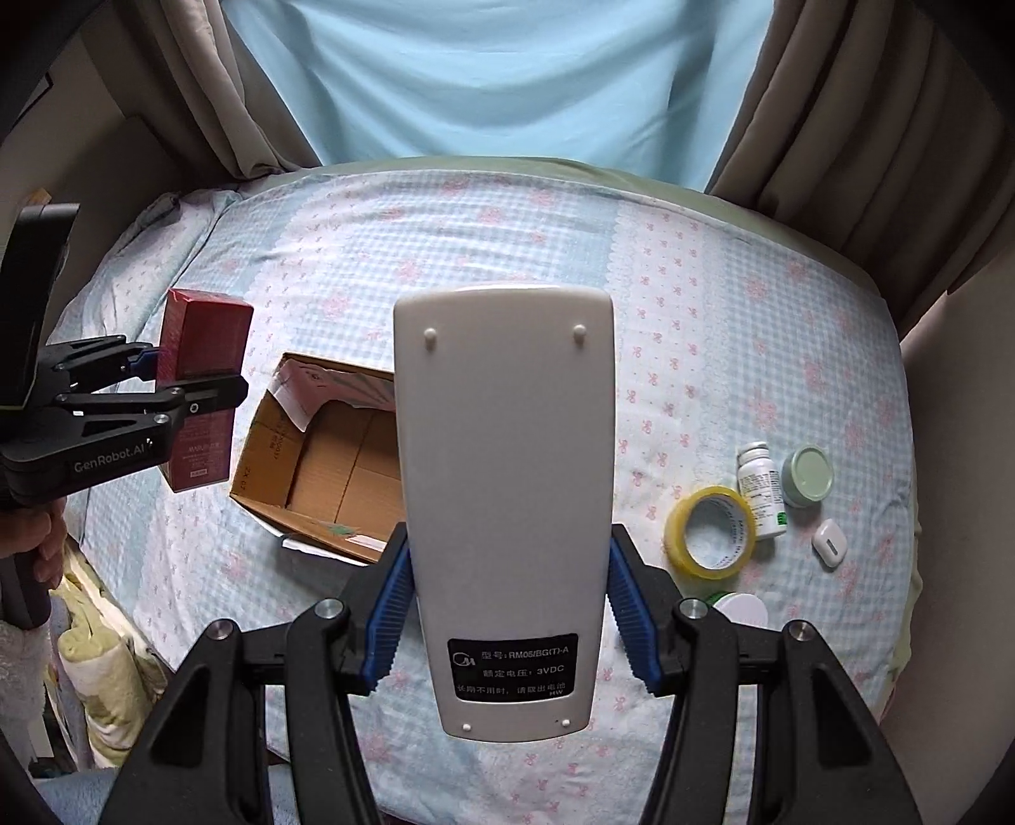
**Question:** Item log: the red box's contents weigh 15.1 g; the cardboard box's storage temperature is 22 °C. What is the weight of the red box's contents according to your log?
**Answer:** 15.1 g

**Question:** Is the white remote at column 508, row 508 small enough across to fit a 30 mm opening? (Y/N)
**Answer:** N.

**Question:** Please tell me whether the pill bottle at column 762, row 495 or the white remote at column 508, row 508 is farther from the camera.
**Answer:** pill bottle

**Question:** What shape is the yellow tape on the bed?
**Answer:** A ring

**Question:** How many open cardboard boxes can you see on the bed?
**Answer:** One

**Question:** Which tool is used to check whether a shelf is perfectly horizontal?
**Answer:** A spirit level

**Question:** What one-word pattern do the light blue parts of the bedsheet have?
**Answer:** Checked

